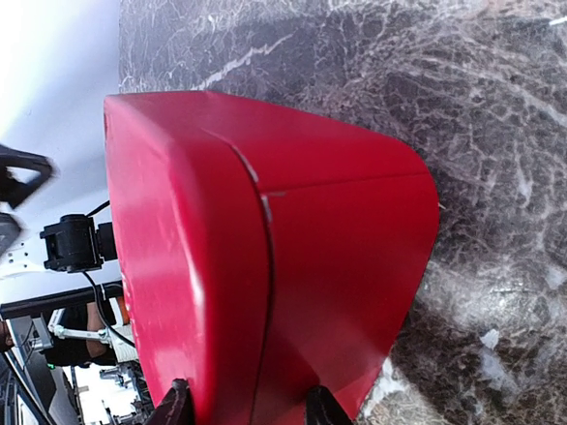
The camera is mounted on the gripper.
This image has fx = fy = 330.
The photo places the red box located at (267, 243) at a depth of 5.2 cm.
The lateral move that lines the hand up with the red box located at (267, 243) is 0.3 cm to the right.
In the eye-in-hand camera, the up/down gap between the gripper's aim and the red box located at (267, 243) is 6.3 cm up.
